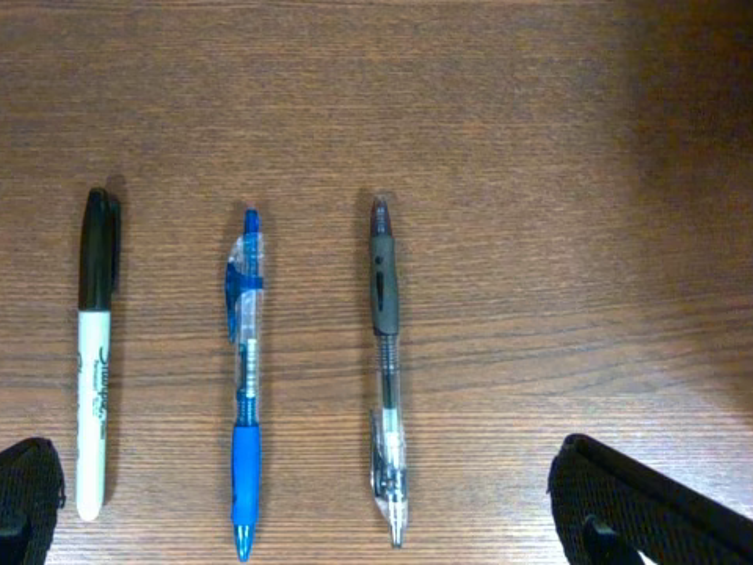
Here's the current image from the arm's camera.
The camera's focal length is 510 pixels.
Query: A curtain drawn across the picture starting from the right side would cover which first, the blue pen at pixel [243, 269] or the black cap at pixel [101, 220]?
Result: the blue pen
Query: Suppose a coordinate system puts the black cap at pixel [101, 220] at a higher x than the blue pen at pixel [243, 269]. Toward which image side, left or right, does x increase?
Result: left
